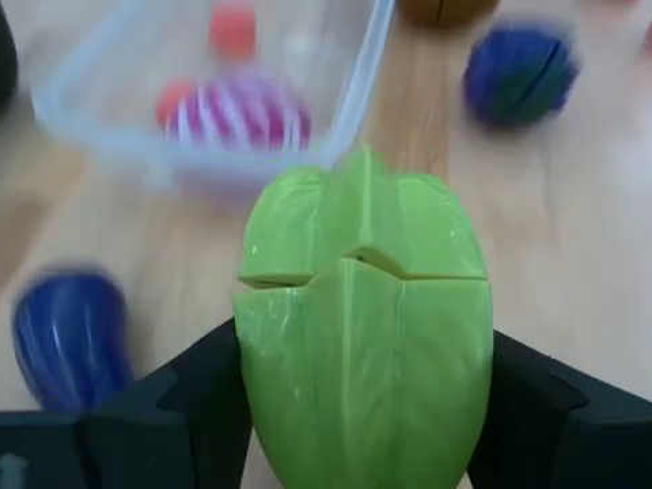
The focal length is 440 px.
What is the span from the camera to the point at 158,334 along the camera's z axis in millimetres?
162

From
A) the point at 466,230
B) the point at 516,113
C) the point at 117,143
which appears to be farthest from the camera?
the point at 516,113

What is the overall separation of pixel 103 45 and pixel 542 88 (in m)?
0.198

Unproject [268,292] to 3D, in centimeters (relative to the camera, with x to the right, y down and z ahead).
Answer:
(-1.1, 0.9, 8.2)

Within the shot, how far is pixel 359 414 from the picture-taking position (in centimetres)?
7.1

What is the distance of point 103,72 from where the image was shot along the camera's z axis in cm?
19.3

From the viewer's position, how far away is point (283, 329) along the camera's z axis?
78mm

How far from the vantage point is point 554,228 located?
195mm

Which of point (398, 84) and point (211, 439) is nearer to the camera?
point (211, 439)

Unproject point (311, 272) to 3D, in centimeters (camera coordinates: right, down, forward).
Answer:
(-0.3, 0.5, 8.0)

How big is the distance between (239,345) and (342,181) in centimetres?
3.8

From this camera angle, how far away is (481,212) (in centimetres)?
19.9

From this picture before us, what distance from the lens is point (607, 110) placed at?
242 mm

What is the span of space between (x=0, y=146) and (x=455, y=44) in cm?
26.6

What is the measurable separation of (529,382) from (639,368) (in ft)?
0.404

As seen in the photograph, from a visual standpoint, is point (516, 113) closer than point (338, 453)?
No

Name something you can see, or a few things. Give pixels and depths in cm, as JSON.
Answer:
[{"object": "ridged green starfruit", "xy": [359, 319], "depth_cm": 7.2}, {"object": "tupperware", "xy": [203, 101], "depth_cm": 17.1}]

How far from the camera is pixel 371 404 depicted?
0.071m
